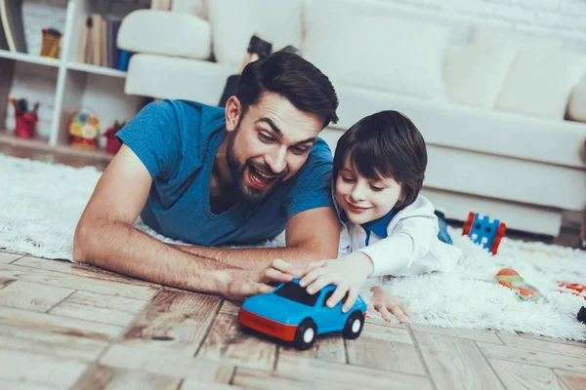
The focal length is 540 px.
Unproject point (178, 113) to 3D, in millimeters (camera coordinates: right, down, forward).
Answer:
(-293, -208, 1387)

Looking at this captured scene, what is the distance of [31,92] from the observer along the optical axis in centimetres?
350

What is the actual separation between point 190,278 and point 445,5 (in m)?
2.88

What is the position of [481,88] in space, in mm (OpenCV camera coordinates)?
(1008, -570, 2893)

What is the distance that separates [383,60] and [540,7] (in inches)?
53.3

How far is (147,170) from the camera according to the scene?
1263 millimetres

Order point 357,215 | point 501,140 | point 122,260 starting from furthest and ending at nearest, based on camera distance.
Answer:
point 501,140 → point 357,215 → point 122,260

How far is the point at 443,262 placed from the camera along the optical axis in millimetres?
1549

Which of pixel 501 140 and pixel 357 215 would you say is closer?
pixel 357 215

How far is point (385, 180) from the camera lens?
1369 mm

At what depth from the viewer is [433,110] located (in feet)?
8.04

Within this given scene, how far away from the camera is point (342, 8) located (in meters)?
3.09

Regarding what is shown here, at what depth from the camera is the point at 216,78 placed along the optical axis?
2.52 m

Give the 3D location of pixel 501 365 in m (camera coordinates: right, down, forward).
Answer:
(0.39, 0.32, 1.01)

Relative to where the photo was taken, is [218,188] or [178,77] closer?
[218,188]

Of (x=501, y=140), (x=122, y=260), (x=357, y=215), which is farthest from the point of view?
(x=501, y=140)

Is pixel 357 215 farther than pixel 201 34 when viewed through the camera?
No

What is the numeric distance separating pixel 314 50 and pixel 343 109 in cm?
53

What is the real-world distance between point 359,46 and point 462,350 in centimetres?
201

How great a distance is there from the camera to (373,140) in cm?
135

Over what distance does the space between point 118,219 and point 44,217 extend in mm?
457

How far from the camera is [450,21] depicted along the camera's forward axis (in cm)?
323

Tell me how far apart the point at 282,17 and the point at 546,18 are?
168cm
